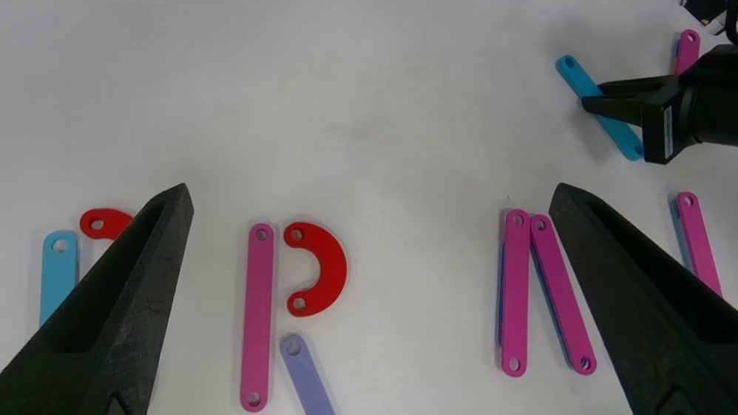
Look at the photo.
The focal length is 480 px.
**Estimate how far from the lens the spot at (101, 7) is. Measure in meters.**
0.364 meters

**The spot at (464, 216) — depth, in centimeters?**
39.4 centimeters

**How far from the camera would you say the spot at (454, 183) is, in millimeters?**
400 millimeters

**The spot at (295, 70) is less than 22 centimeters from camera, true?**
no

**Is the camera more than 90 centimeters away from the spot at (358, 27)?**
no

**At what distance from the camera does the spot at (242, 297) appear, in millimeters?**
332 millimeters

